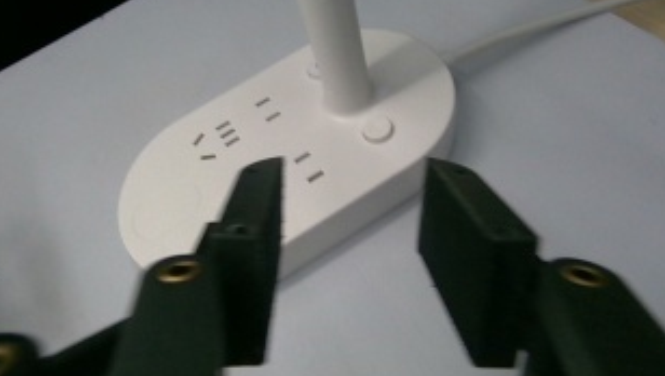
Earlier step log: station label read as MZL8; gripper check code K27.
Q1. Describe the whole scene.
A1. A white, rounded base with power outlet slots and an upright white post sits on a pale surface, with a white cable running off behind it. Two dark gripper jaws with brass-colored inserts reach in from the bottom of the view, on either side of the base's near edge.

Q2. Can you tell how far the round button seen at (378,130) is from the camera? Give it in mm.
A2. 222

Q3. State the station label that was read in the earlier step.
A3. MZL8

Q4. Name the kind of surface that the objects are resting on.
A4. A plain, pale tabletop-like surface

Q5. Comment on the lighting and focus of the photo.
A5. Dim, soft lighting; slightly blurry

